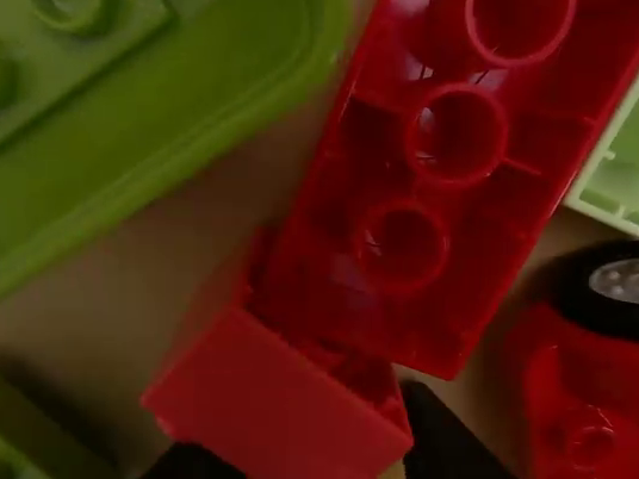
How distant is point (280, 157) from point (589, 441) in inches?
2.98

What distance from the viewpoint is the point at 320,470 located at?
0.062m

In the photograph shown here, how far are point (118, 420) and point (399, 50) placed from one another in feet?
0.314

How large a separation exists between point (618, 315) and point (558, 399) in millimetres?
19

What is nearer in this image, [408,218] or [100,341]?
[408,218]

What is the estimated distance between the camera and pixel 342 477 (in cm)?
6.3

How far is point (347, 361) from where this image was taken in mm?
67

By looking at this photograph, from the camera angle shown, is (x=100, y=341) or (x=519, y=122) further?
(x=100, y=341)

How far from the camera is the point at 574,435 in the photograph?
8.3 cm

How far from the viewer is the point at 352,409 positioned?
0.060 m

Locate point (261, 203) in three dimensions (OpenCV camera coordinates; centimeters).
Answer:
(-1.1, -0.7, 8.7)

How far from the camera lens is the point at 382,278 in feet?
0.206

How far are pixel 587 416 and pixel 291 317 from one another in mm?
58

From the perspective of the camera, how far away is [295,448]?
2.42 inches

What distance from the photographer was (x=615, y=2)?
5.9 cm

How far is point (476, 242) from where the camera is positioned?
0.066 meters

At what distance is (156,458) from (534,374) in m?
0.085

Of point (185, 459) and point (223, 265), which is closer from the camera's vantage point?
point (185, 459)

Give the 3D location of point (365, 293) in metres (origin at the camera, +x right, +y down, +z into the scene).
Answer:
(0.007, 0.008, 0.068)

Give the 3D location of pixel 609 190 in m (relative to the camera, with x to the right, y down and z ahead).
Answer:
(0.044, -0.007, 0.069)

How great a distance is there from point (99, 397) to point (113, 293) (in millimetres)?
26
